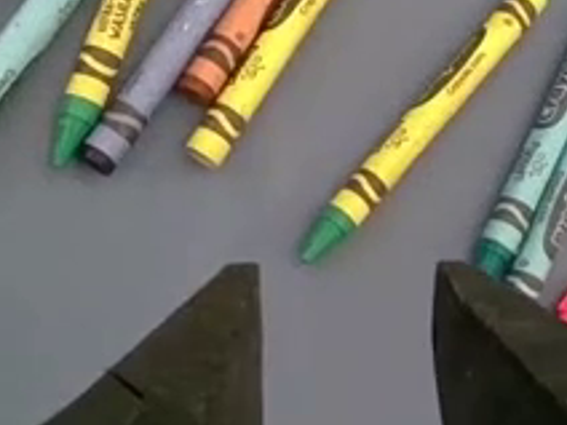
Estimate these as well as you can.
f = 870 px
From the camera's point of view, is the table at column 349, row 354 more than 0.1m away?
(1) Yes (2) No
1
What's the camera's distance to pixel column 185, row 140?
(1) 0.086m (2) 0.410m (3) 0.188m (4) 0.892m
3
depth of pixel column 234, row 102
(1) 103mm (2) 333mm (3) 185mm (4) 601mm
3
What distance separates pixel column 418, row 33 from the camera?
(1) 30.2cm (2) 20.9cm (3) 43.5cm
2
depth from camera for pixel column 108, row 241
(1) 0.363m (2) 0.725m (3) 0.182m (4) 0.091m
3
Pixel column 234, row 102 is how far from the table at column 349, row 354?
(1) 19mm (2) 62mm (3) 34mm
2
